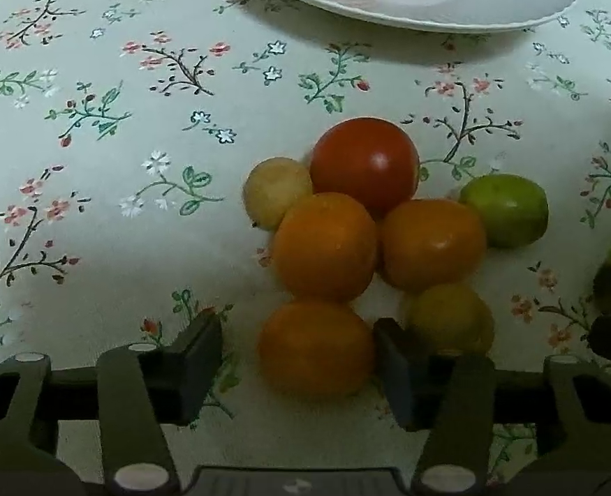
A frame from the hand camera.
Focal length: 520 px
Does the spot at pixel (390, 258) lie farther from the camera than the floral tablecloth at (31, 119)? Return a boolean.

false

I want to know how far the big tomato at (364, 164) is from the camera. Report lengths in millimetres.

174 millimetres

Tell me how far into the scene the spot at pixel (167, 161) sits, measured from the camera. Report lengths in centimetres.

20.5 centimetres

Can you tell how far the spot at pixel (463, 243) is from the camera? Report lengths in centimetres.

16.9 centimetres

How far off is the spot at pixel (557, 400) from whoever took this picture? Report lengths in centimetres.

8.0 centimetres

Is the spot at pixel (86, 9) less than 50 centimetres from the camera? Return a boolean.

true

